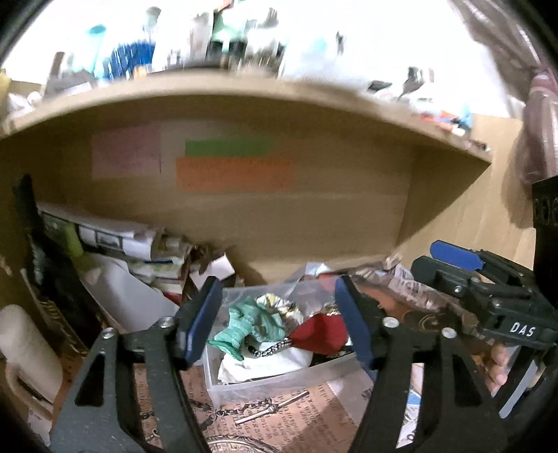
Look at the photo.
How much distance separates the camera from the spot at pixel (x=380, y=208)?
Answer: 463 millimetres
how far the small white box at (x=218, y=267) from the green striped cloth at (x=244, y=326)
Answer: 139 millimetres
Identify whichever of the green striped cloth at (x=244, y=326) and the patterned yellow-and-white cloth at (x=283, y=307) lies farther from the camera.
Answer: the patterned yellow-and-white cloth
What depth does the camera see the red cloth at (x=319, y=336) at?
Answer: 246 millimetres
